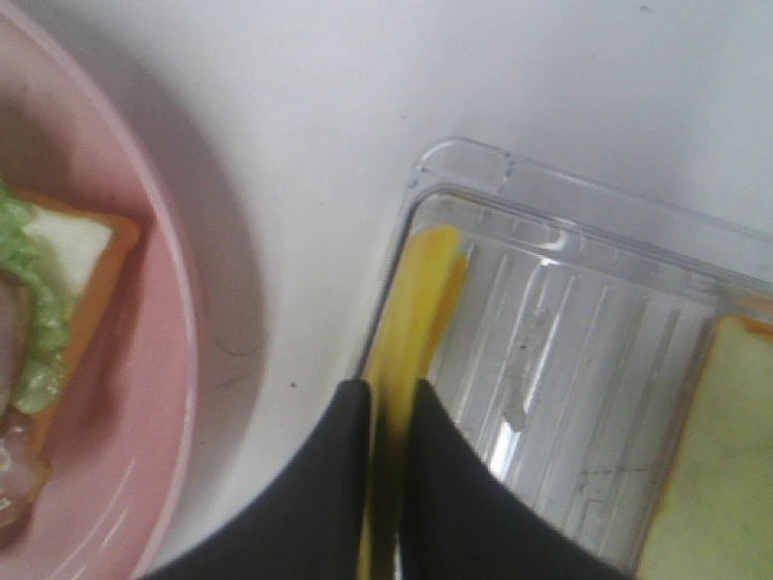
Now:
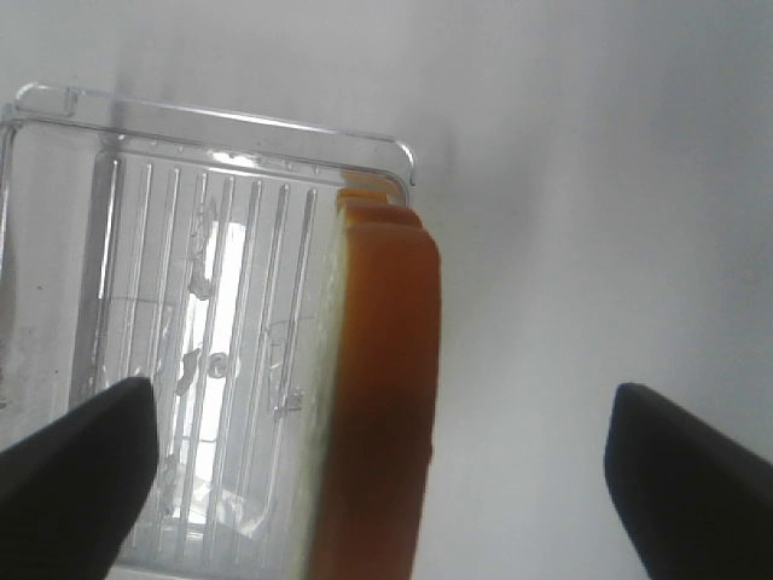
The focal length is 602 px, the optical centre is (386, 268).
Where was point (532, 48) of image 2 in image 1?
out of view
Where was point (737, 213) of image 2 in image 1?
out of view
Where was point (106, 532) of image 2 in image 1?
on the gripper
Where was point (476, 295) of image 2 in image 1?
out of view
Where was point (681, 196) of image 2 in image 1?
out of view
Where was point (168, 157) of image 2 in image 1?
[503, 243]
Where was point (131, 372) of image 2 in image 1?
hidden
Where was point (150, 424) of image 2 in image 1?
on the gripper
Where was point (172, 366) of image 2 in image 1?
hidden
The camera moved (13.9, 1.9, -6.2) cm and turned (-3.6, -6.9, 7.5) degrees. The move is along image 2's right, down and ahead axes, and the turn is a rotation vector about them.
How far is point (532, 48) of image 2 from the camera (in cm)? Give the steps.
Match in image 1: out of view, so can't triangulate
Depth by eye ≈ 22.6 cm
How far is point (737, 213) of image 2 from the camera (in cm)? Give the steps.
Match in image 1: out of view, so can't triangulate
Depth by eye ≈ 23.0 cm
